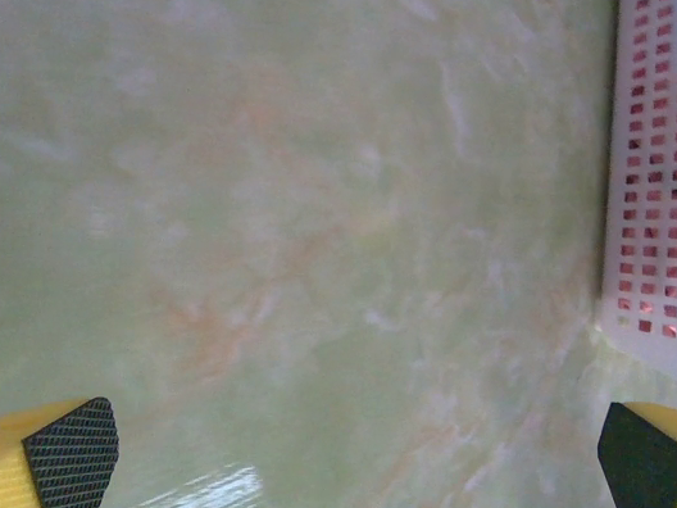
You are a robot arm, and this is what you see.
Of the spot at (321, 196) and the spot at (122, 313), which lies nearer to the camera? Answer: spot at (122, 313)
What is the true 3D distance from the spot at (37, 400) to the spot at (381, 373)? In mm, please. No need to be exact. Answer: 120
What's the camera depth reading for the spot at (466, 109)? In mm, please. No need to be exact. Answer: 228
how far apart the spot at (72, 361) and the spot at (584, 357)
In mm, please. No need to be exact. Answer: 286
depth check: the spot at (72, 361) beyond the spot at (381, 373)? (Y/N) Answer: N
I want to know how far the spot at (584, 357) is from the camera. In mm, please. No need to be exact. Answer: 310
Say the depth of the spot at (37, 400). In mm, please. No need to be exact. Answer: 130
